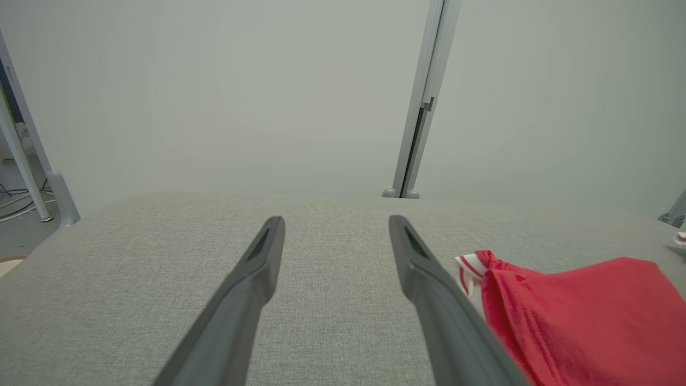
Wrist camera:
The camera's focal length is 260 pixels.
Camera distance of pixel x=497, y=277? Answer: Around 20.3 centimetres
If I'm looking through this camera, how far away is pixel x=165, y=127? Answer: Around 64.0 centimetres
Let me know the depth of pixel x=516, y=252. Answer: Around 32.2 centimetres
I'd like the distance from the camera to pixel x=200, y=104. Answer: Around 62.3 centimetres
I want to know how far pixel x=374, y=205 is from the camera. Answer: Around 40.5 centimetres
